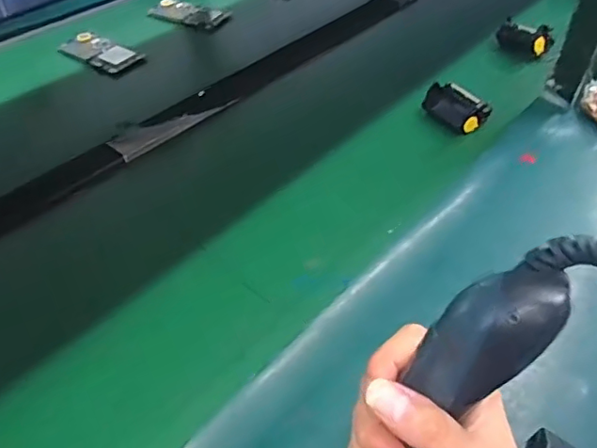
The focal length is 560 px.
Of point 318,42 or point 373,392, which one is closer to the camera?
point 373,392

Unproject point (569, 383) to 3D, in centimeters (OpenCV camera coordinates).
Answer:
(21.7, 12.8, 45.1)

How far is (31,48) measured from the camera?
2.616 feet

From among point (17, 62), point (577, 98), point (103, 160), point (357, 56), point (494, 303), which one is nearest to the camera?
point (494, 303)

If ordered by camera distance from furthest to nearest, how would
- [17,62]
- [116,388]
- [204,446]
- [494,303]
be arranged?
[17,62]
[116,388]
[204,446]
[494,303]

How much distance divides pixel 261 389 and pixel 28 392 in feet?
0.60

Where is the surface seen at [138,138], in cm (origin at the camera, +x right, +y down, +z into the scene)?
(-18.3, -9.8, 63.5)

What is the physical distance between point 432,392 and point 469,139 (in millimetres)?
474

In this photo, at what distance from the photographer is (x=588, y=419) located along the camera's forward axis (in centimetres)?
43.7

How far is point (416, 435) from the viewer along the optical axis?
24.5 centimetres

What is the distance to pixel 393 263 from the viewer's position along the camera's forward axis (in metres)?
0.50

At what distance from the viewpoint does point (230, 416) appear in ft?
1.32

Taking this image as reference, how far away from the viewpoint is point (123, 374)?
448 millimetres

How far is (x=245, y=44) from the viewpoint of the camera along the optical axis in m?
0.98

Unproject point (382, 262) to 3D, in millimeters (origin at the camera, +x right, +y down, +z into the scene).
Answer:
(75, 34, 499)

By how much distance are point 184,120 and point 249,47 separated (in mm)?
366

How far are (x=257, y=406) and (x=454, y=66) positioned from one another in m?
0.69

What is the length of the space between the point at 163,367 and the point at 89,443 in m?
0.08

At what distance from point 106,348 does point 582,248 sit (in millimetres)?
374

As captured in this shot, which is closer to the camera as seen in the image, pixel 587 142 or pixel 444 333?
pixel 444 333

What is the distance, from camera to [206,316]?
474 mm

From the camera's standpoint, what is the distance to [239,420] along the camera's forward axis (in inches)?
15.83

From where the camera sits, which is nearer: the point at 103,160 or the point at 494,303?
the point at 494,303
